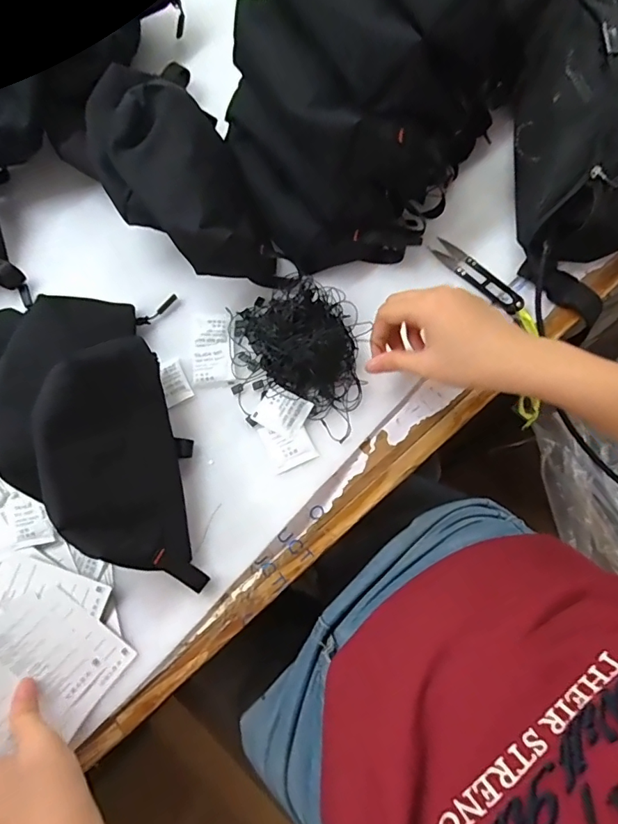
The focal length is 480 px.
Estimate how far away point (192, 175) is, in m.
0.378
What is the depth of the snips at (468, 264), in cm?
44.9
